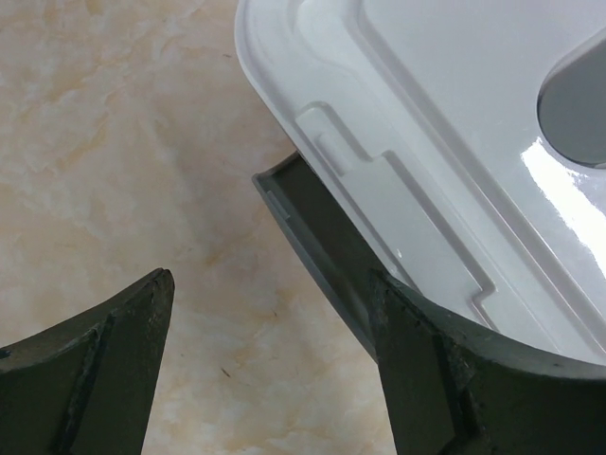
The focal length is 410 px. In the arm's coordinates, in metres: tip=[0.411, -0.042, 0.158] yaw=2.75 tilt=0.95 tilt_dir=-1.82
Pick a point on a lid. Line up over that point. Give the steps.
Lid: at (499, 198)
Going straight down, the gripper lands at: (307, 269)
Gap right in the picture ≈ 0.075 m
Gap up in the picture ≈ 0.026 m
Picture right, in the arm's axes = (cos(yaw), sin(yaw)) = (cos(2.75), sin(2.75)) = (-0.924, 0.382)
Picture up, in the arm's axes = (-sin(yaw), cos(yaw)) = (-0.382, -0.924)
Move = gap right * picture right + gap up * picture up = 0.075 * (-0.924, 0.382) + 0.026 * (-0.382, -0.924) = (-0.079, 0.005) m
New position = tip + move = (0.411, -0.042) + (-0.079, 0.005) = (0.332, -0.037) m
Distance to move = sqrt((-0.079)^2 + 0.005^2) = 0.079 m
Lined up before the move (within 0.02 m)? 0.079 >= 0.02, so no
